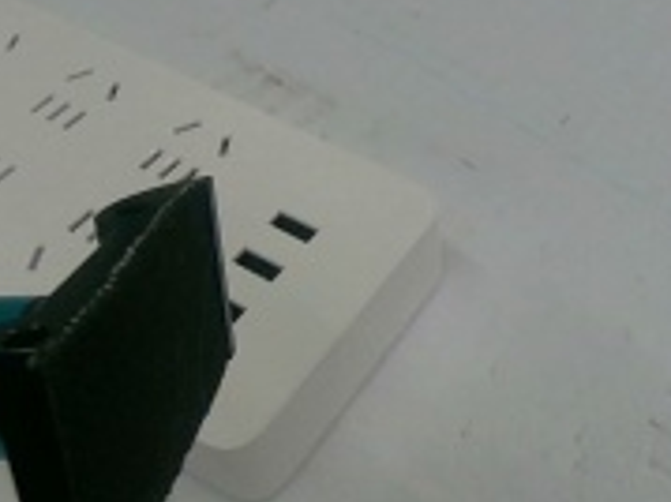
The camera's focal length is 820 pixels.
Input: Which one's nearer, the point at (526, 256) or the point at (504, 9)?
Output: the point at (526, 256)
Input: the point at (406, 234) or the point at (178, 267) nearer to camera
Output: the point at (178, 267)
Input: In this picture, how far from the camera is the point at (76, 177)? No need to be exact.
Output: 23 centimetres
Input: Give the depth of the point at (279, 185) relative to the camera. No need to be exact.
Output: 22 centimetres
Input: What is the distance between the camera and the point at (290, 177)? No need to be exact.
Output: 22 centimetres
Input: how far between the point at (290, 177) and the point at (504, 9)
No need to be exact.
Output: 14 centimetres
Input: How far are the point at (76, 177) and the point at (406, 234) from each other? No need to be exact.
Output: 9 centimetres
